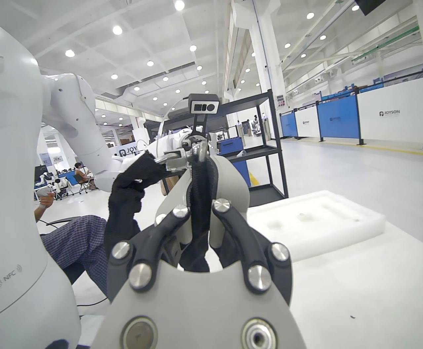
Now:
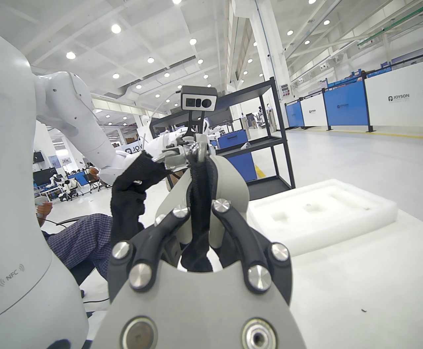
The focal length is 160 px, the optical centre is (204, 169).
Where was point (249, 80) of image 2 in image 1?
[245, 89]
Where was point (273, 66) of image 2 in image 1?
[270, 77]
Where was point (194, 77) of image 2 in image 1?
[193, 83]
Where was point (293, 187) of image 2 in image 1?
[286, 196]
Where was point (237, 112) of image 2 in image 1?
[233, 119]
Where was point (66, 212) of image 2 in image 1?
[55, 212]
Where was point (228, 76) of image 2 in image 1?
[226, 83]
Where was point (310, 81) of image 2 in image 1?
[305, 93]
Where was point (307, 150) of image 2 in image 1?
[300, 159]
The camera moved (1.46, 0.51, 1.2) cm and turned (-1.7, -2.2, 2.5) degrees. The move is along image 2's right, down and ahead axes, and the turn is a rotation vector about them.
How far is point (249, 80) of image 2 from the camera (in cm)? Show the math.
Same point in image 1: (245, 89)
Lens distortion: small
Corrected for the turn = (245, 89) rotated by (1.7, 2.2, -2.5) degrees = (249, 80)
Parallax in x = 249 - 249 = 0 px, too small to triangulate
Depth ≈ 618.3 cm
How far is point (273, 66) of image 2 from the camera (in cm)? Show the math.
Same point in image 1: (270, 77)
Lens distortion: too large to triangulate
Depth ≈ 404.1 cm
